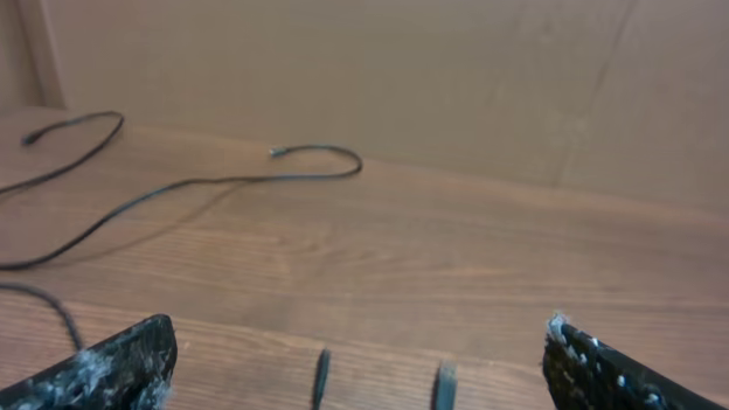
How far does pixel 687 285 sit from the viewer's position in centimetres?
43.0

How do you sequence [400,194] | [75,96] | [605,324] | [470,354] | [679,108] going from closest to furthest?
[470,354]
[605,324]
[400,194]
[679,108]
[75,96]

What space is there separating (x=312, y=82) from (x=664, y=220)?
57.6cm

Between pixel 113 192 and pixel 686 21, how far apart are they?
0.765m

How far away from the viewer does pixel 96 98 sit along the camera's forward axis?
60.5 centimetres

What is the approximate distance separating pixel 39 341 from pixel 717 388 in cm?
52.3

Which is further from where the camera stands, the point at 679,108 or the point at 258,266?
the point at 679,108

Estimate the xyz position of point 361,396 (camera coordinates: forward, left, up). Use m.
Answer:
(0.260, 0.002, -0.132)

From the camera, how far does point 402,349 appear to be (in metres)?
0.299

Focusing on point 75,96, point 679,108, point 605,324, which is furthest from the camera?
point 75,96

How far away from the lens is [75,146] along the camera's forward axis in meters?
0.516

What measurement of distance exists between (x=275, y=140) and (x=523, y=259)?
1.356ft

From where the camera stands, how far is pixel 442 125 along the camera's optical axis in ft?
1.946

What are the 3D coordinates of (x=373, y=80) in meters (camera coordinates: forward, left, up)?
(0.568, -0.013, 0.187)

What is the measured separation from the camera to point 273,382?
260 millimetres

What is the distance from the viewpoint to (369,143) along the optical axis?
613mm

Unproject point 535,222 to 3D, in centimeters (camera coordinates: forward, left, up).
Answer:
(50.9, -23.1, -2.4)

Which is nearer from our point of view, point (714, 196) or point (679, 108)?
point (679, 108)

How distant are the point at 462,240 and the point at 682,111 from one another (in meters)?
0.423

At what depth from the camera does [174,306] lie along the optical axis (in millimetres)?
305

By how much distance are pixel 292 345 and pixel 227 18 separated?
47.0 centimetres

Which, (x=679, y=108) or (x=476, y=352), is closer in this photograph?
(x=476, y=352)

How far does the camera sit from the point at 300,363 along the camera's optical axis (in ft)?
0.904
